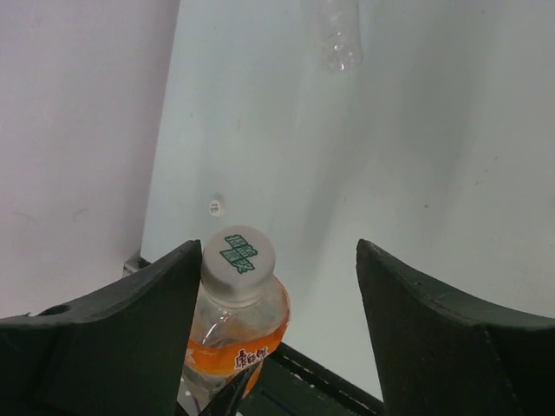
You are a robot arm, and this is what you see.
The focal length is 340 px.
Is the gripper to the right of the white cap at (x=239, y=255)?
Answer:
yes
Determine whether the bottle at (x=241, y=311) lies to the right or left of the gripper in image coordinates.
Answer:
left
